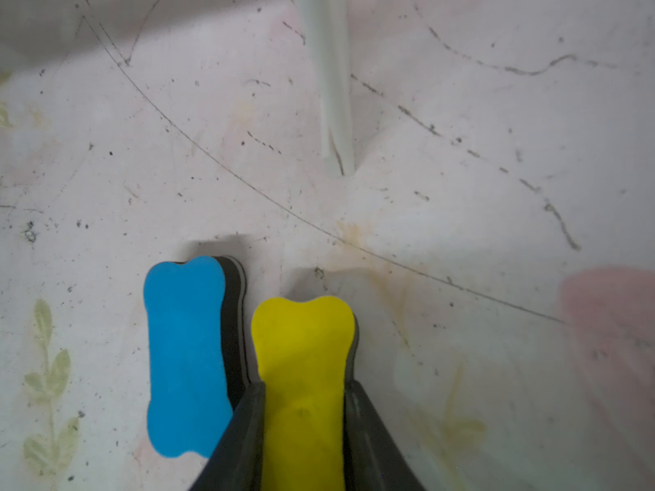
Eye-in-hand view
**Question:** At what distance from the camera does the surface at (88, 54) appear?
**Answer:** 0.156 m

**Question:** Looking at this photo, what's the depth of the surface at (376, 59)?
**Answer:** 0.124 m

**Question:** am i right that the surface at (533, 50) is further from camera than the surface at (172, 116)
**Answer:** no

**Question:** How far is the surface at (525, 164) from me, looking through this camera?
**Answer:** 0.110 m

